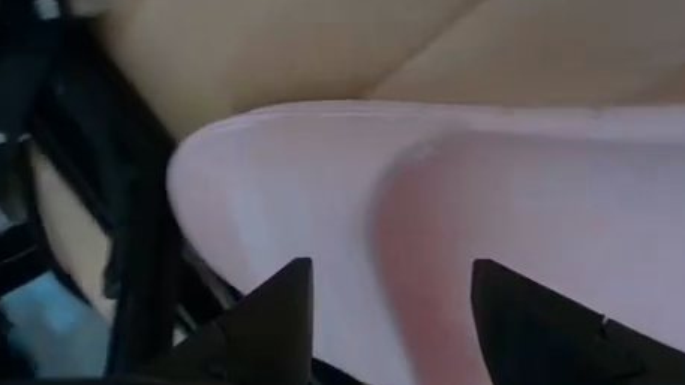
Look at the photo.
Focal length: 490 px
Prompt: Which is nearest the camera out of point (403, 38) and point (323, 286)?
Response: point (403, 38)

Prompt: Distance of point (323, 286) relative to point (194, 62) (centimeters)?
Response: 11.1

Prompt: depth from camera for point (655, 9)
[centimeters]
Response: 12.5

